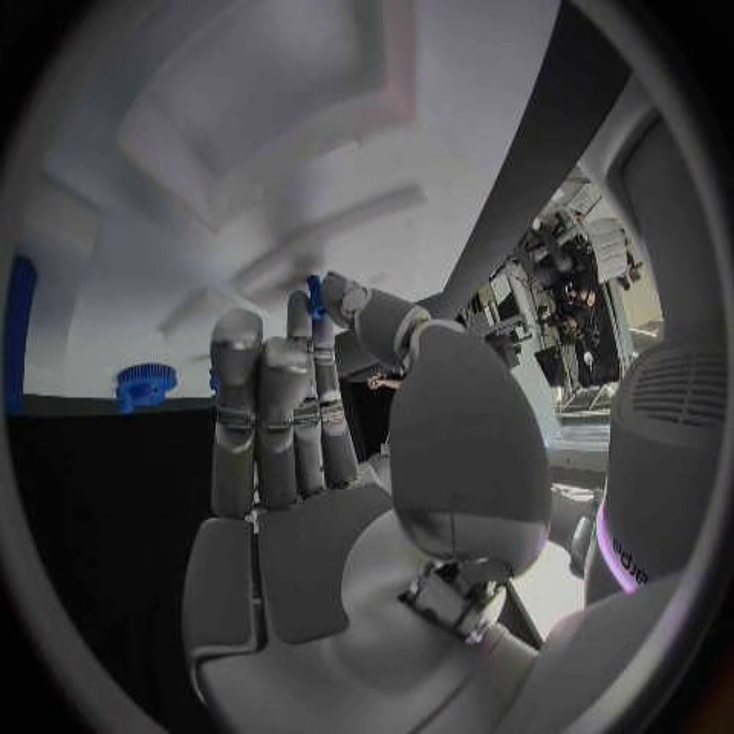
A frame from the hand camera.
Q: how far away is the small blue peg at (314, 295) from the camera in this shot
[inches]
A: Estimated at 4.6 inches.
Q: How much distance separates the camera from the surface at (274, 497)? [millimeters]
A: 78 millimeters from the camera.
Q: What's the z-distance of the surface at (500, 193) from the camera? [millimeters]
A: 103 millimeters from the camera.
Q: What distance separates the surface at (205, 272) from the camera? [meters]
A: It's about 0.087 meters away.
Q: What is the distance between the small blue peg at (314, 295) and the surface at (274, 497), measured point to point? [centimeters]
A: About 8.9 centimeters, straight-line.
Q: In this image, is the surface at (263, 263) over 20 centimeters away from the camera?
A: no
